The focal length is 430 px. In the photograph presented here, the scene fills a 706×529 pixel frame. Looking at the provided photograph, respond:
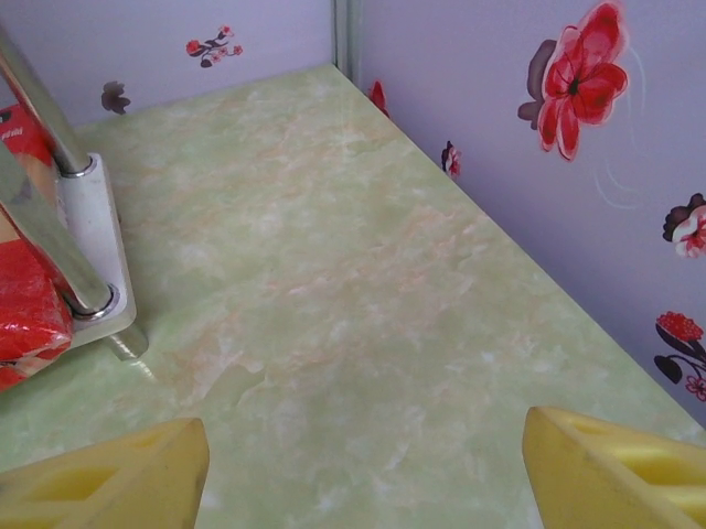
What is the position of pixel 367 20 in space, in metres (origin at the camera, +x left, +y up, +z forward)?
(-0.016, 0.326, 0.568)

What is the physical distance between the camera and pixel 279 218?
431 millimetres

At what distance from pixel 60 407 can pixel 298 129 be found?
0.38 meters

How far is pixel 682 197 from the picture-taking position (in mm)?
292

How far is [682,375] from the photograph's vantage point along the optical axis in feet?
1.11

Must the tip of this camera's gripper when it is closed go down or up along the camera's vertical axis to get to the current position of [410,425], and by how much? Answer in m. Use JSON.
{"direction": "down", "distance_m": 0.077}

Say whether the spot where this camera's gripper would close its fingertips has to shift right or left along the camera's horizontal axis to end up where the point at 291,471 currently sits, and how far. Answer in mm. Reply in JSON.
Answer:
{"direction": "left", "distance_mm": 44}

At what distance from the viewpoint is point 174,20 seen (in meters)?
0.51

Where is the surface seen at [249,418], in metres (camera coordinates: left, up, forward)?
(0.076, -0.109, 0.305)

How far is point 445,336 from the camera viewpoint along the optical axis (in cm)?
34.7

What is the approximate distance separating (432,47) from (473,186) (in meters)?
0.16

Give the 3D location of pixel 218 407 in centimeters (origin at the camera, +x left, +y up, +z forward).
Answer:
(9.9, -10.3, 30.9)

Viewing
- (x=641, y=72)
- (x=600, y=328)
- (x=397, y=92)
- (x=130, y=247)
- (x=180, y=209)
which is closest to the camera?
(x=641, y=72)

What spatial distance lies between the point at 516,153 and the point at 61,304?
1.285 ft

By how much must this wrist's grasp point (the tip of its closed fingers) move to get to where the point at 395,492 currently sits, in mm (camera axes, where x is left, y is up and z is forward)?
(-24, -110, 182)

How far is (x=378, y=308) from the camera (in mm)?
364

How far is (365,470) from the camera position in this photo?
28.3cm

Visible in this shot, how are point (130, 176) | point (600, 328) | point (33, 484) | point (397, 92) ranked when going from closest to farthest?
point (33, 484) → point (600, 328) → point (130, 176) → point (397, 92)

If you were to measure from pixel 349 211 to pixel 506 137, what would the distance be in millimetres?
172

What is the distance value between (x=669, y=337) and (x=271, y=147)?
1.422 feet

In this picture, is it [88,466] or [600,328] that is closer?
[88,466]

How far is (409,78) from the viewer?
0.54 meters

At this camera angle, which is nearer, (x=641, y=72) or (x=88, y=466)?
(x=88, y=466)

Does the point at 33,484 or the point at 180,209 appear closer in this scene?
the point at 33,484

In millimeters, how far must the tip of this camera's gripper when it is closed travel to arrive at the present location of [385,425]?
223

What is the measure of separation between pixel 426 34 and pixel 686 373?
410mm

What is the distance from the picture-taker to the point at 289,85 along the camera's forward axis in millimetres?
594
